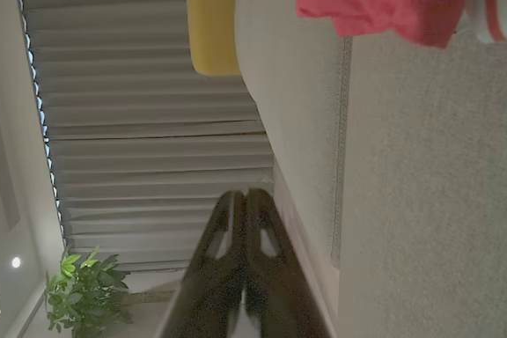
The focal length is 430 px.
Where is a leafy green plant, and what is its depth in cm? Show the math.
Position in the image: (85, 289)
Edges: (47, 308), (123, 298)
Apparent span = √((123 - 47)² + (308 - 298)²) = 77 px
Physical span ≈ 59.2 cm
Depth = focal length · physical span / apparent span = 430 · 59.2 / 77 = 330.6 cm
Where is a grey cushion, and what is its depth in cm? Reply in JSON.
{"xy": [293, 53], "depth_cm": 69.3}
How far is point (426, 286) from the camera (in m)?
0.229
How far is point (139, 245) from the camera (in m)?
4.279
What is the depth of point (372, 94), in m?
0.305
